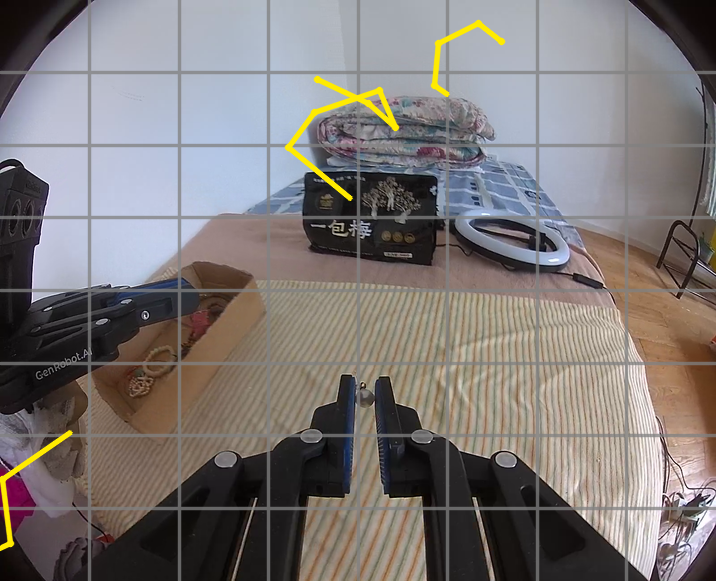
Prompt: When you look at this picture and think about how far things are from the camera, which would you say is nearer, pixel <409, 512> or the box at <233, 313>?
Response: pixel <409, 512>

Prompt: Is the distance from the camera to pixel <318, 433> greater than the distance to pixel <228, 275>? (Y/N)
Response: N

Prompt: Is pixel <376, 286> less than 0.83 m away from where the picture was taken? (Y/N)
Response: Y

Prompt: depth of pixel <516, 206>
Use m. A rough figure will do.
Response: about 0.70 m

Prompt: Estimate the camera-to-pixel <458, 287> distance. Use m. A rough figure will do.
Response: about 0.40 m

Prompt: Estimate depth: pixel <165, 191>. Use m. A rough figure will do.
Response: about 0.51 m

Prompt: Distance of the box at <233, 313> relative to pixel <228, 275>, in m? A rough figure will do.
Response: about 0.10 m

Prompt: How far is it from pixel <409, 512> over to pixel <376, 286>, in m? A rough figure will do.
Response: about 0.30 m

